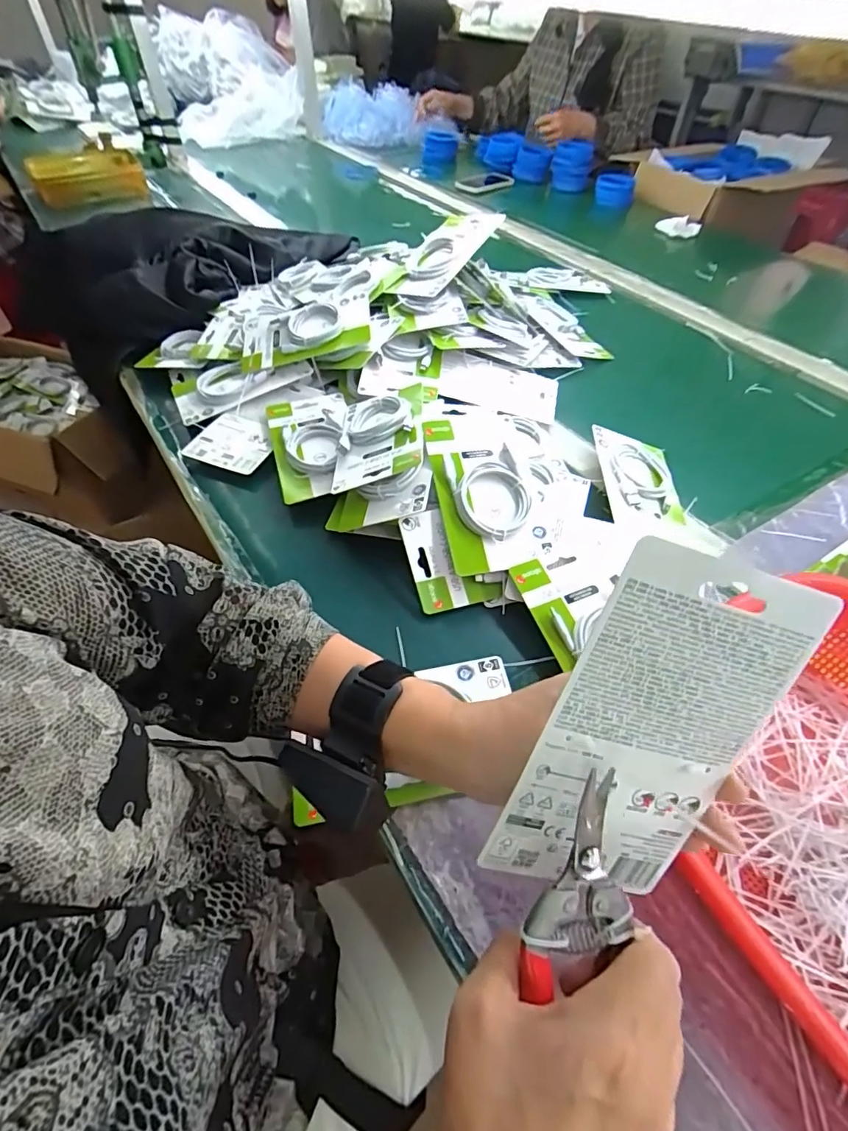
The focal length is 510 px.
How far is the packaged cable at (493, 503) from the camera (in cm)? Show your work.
Endpoints: (471, 409), (508, 569)
True span ≈ 16.4 cm
Span in pixels = sqrt((508 - 471)^2 + (569 - 409)^2) = 164 px
Distance from the camera = focal length * true span / span in pixels = 510 * 16.4 / 164 = 51.0 cm
